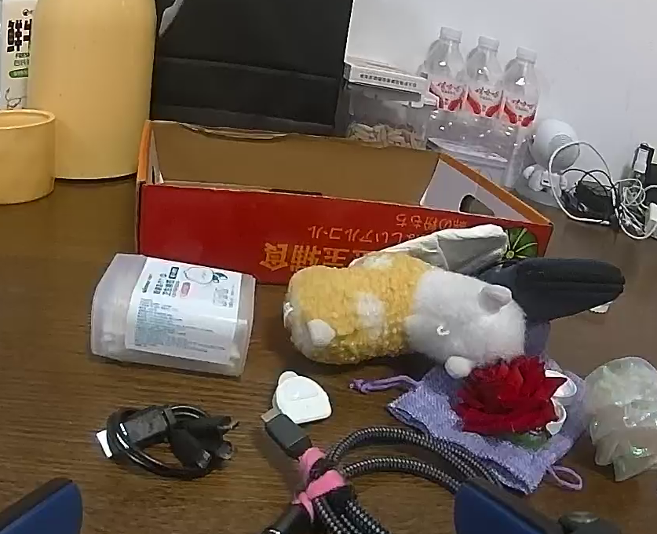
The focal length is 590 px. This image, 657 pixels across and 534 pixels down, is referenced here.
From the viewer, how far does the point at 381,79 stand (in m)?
0.68

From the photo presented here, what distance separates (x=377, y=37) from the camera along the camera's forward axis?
0.81m

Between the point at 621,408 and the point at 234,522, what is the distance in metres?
0.20

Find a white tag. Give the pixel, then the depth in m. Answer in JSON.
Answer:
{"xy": [301, 399], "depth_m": 0.281}

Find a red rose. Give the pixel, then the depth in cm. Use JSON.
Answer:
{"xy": [505, 395], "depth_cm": 28.1}

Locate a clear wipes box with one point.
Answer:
[171, 316]

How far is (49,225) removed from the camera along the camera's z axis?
18.06 inches

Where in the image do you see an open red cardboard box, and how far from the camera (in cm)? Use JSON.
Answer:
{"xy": [336, 222], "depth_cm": 40.8}

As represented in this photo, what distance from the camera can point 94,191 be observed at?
1.808 feet

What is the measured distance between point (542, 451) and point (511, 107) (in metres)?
0.65

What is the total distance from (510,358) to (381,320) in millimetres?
72

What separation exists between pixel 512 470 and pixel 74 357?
237mm

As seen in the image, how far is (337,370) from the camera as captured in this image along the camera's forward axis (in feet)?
1.08

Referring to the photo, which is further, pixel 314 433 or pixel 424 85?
pixel 424 85

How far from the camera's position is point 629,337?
46.5cm

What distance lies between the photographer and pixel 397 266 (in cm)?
33.9

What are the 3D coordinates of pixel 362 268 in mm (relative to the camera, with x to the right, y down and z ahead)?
(19, 1, 335)

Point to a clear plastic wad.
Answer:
(634, 415)

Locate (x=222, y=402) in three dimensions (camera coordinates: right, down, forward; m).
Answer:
(-0.053, 0.068, 0.286)

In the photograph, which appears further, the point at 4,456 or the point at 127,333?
the point at 127,333

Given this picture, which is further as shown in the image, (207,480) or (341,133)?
(341,133)

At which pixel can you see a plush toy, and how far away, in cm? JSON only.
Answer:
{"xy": [399, 305], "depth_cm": 32.2}

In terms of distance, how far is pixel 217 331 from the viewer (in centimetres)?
28.6
